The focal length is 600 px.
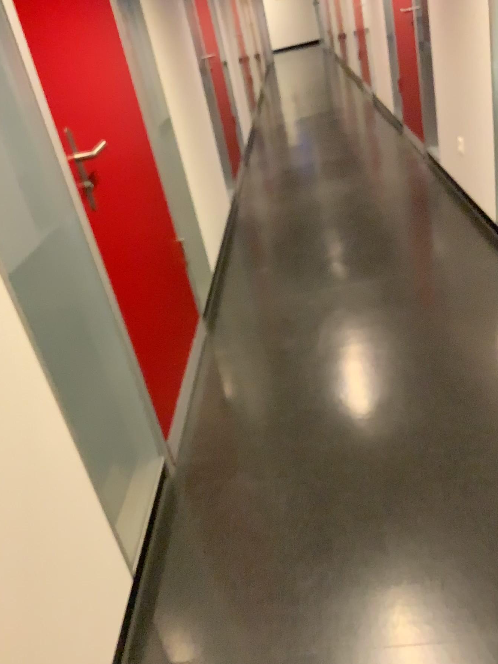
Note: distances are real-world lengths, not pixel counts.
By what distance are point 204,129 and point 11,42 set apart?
280 cm

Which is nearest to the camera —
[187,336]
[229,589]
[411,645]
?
[411,645]

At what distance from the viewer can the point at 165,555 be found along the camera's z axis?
175 cm

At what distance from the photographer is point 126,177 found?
6.91 ft

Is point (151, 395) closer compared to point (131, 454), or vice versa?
point (131, 454)

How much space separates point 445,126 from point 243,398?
2.39m

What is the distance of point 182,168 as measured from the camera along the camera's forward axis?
3015mm

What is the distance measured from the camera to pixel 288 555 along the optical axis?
5.42 feet

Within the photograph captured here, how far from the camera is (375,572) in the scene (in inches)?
61.0

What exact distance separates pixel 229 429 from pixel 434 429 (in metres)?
0.72

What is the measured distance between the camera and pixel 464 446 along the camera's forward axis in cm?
188

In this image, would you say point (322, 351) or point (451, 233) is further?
point (451, 233)

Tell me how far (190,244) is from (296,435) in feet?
4.20

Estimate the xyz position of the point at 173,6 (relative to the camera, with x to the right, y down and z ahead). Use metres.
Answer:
(-0.45, -1.97, 3.61)

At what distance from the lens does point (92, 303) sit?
5.62 ft

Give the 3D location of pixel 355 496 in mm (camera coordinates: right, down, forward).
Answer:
(314, 485, 1794)

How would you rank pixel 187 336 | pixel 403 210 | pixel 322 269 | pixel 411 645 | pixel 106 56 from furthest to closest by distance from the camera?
pixel 403 210
pixel 322 269
pixel 187 336
pixel 106 56
pixel 411 645

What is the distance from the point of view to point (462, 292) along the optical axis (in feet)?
9.00

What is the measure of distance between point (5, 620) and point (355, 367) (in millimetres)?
1639

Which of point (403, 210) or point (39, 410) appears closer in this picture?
point (39, 410)

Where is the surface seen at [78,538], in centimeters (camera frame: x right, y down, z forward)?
(-37, 45, 131)

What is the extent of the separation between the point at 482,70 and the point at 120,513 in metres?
2.49

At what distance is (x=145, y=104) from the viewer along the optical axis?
2.59 m
